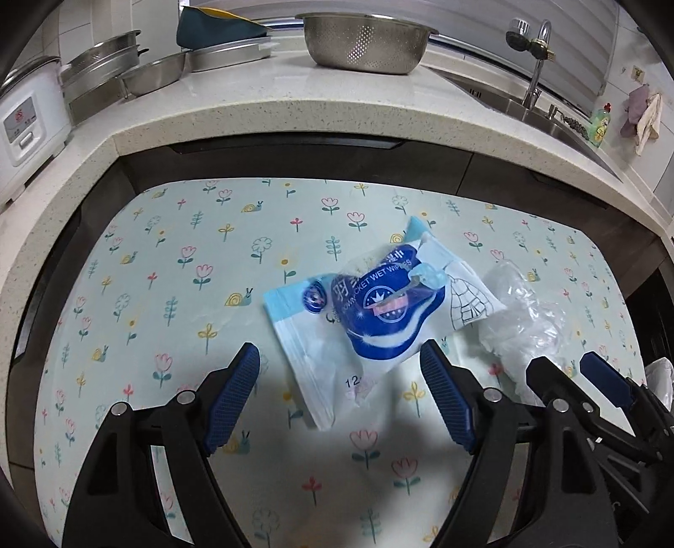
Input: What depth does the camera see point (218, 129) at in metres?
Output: roughly 0.243 meters
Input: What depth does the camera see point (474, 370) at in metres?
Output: roughly 0.145 meters
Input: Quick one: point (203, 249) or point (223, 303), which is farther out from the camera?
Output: point (203, 249)
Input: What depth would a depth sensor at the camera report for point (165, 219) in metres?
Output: roughly 0.218 meters
